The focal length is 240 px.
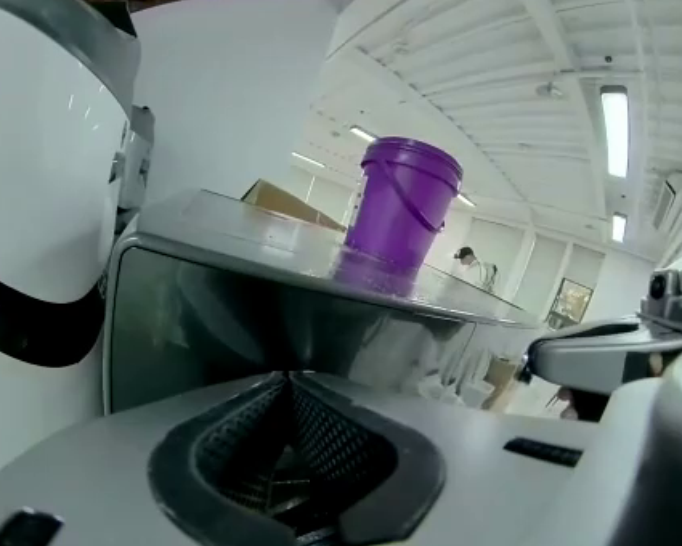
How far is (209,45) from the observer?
2.924 ft

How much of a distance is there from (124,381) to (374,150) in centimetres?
39.2

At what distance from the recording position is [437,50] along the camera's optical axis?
165.4 centimetres

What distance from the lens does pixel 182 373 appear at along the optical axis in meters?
0.089

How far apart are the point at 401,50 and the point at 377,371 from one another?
2.769 metres

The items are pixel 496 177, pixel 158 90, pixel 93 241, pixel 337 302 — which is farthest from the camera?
pixel 496 177

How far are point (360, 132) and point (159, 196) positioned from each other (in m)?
3.207

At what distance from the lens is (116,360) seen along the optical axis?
73mm

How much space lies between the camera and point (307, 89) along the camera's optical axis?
4.423 ft

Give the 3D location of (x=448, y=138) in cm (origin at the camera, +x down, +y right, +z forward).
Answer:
(-179.1, 155.6, 304.1)

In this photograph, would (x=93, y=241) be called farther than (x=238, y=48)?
No

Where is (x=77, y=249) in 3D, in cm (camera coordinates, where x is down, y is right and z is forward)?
(-2.3, -34.4, 20.3)

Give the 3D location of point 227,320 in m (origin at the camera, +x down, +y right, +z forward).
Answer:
(0.020, -0.045, 0.090)

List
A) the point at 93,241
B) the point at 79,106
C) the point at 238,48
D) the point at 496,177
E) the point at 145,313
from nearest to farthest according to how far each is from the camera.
the point at 145,313, the point at 79,106, the point at 93,241, the point at 238,48, the point at 496,177

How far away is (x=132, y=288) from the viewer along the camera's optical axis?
6.9 cm

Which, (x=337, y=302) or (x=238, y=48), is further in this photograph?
(x=238, y=48)

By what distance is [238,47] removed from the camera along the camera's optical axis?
0.985 metres

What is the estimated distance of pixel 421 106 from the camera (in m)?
2.530

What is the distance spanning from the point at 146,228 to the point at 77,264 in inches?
12.00

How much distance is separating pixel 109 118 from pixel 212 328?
37.3 centimetres

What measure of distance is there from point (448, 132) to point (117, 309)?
367.0 cm

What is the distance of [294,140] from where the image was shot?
1454 mm

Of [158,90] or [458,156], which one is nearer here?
[158,90]
